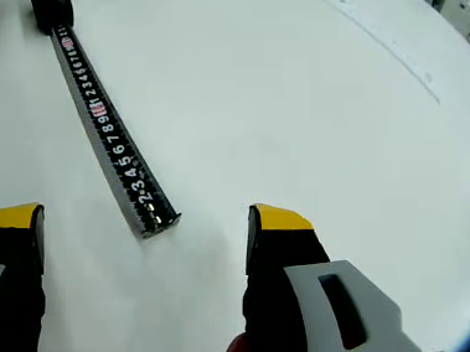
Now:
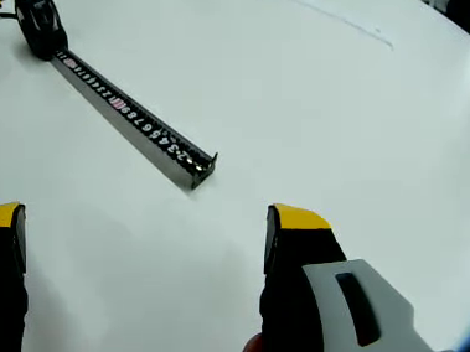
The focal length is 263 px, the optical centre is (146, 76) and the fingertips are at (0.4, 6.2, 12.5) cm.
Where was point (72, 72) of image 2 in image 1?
[65, 56]
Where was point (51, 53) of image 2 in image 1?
[52, 28]
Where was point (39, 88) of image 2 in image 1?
[31, 66]
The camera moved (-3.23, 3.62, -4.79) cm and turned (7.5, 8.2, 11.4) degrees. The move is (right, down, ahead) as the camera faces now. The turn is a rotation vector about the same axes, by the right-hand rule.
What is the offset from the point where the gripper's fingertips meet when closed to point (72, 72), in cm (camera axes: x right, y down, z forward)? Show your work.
Same point in image 1: (65, 56)
Lens distortion: small
Without the rotation = (65, 56) rotated by (-7.5, -8.2, -11.4) degrees = (22, 111)
Disparity in x = 22 - 72 = -50 px
Pixels from centre = 22 - 146 = -124 px
Depth = (focal length × move right - pixels from centre × move ahead) / disparity = (263 × (-3.23) - (-124) × (-4.79)) / (-50) = (-849.49 - 593.96) / (-50) = -1443.45 / (-50) = 28.9 cm
Right of the camera ≈ -8.3 cm
Down from the camera ≈ -0.4 cm
From the fingertips = (right, down, depth) - fingertips = (-8.3, -0.4, 28.9) - (0.4, 6.2, 12.5) = (-8.7, -6.6, 16.4) cm
Would the fingertips close on that exact spot? no
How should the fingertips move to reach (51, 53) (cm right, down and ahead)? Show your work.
Same point in image 1: (52, 28)
Lens distortion: small
Without the rotation = (52, 28) rotated by (-7.5, -8.2, -11.4) degrees = (4, 85)
Disparity in x = 4 - 51 = -47 px
Pixels from centre = 4 - 146 = -142 px
Depth = (focal length × move right - pixels from centre × move ahead) / disparity = (263 × (-3.23) - (-142) × (-4.79)) / (-47) = (-849.49 - 680.18) / (-47) = -1529.67 / (-47) = 32.5 cm
Right of the camera ≈ -12.3 cm
Down from the camera ≈ -2.9 cm
From the fingertips = (right, down, depth) - fingertips = (-12.3, -2.9, 32.5) - (0.4, 6.2, 12.5) = (-12.7, -9.1, 20.0) cm
Would the fingertips close on that exact spot? no
